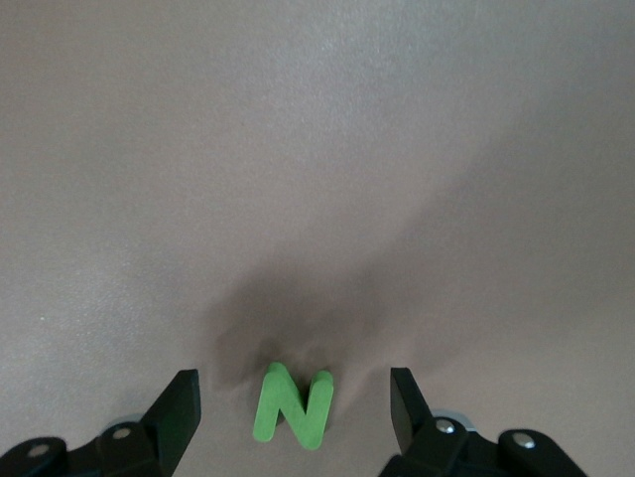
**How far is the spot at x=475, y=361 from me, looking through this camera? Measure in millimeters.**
approximately 169 millimeters

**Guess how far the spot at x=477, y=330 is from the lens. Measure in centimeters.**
approximately 16.7 centimeters

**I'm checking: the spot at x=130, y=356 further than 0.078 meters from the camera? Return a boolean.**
true

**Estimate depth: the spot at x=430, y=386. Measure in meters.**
approximately 0.169 meters

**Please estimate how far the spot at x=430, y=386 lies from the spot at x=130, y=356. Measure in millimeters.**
approximately 130 millimeters

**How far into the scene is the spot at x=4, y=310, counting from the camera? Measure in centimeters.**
approximately 15.7 centimeters

